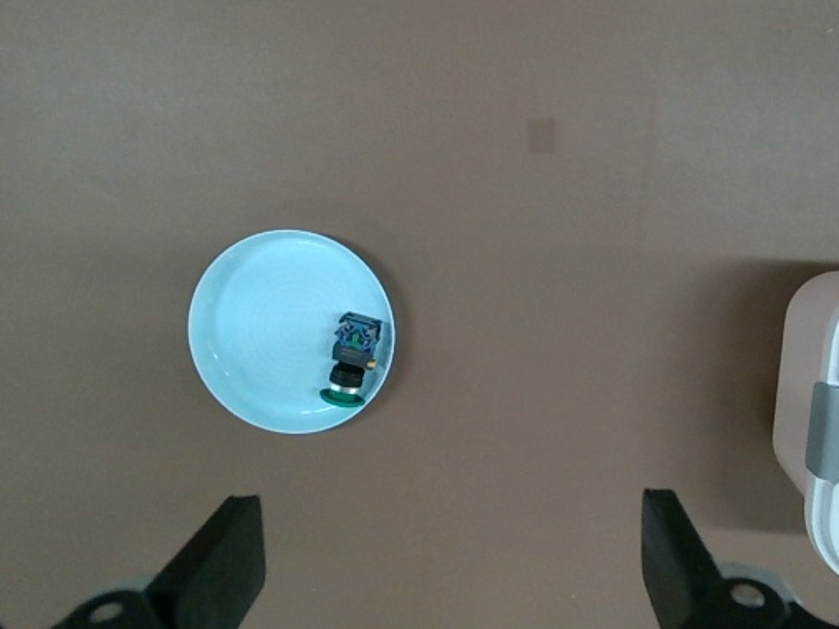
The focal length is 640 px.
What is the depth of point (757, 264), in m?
0.570
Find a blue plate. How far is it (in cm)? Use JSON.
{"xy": [268, 303], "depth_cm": 58.0}
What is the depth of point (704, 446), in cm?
58.9
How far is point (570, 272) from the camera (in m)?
0.575
